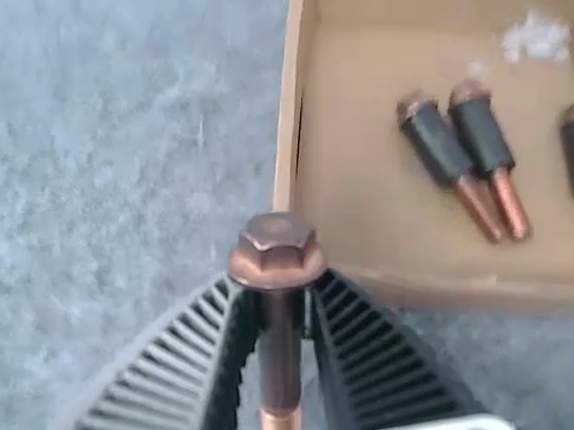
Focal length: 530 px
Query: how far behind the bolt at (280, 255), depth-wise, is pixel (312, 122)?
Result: 0.143 m
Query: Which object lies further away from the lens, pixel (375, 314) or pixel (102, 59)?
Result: pixel (102, 59)
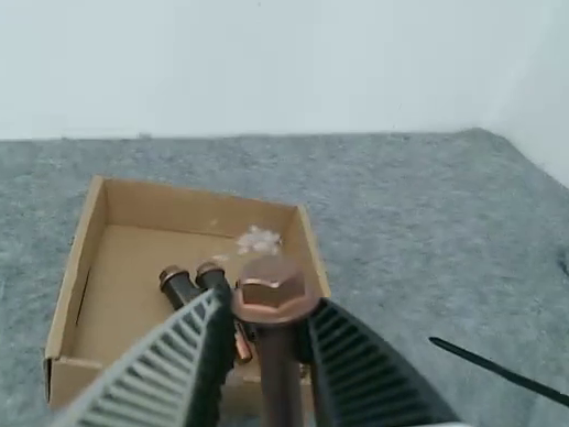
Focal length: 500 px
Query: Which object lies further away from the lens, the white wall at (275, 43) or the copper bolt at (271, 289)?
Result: the white wall
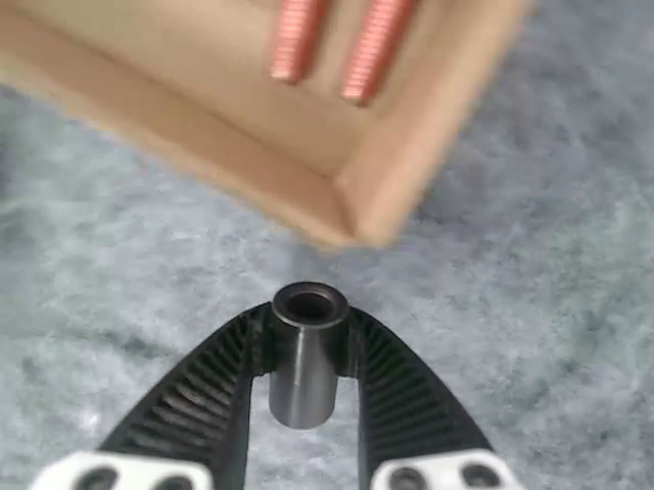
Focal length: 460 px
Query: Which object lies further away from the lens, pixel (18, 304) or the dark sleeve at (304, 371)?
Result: pixel (18, 304)
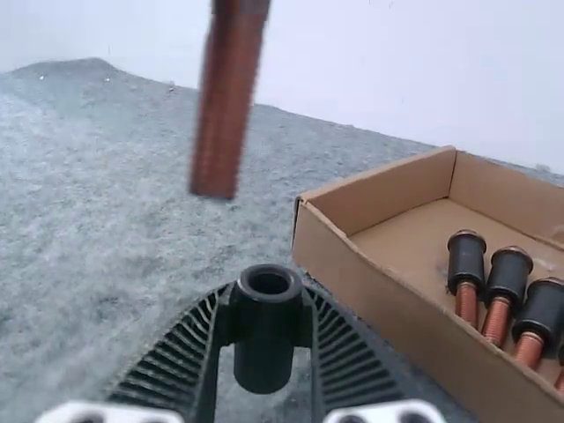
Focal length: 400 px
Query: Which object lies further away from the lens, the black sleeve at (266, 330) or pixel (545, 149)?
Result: pixel (545, 149)
